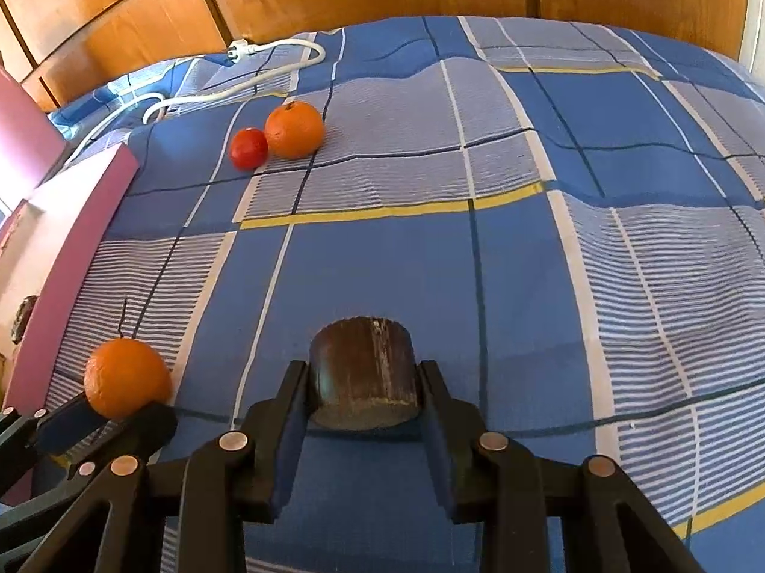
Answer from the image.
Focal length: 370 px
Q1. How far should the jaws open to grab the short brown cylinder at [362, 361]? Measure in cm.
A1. 3.0 cm.

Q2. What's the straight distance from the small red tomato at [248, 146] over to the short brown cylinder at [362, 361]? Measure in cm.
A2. 17.6 cm.

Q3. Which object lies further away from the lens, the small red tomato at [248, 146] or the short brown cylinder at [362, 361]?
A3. The small red tomato.

